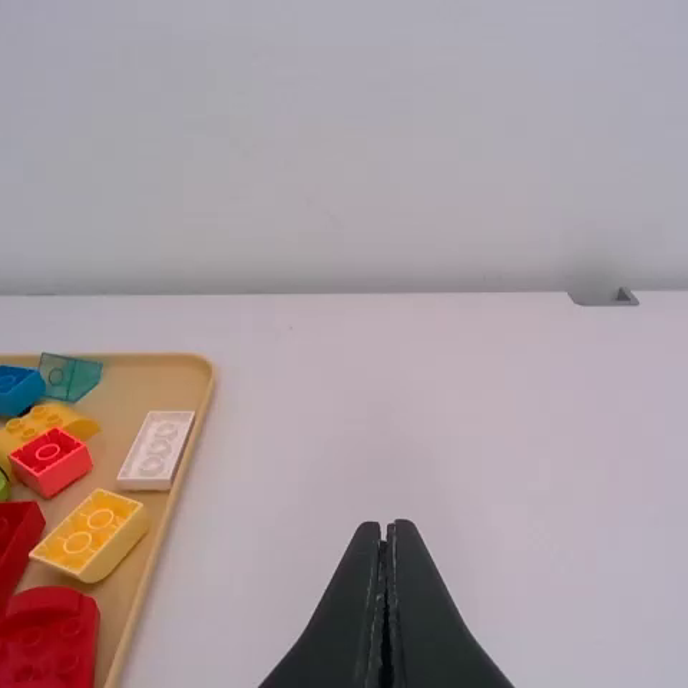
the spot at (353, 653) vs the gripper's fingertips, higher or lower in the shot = lower
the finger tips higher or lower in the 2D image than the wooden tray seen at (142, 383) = lower
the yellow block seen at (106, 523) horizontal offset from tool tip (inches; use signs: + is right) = -6
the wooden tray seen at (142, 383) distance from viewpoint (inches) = 17
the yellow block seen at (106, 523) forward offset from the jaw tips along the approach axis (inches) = 6
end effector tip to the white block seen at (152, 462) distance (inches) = 12
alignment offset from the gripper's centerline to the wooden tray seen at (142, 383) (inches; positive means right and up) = -7, -6
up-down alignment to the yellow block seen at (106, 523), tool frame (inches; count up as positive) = -5
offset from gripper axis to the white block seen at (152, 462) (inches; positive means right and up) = -6, -6
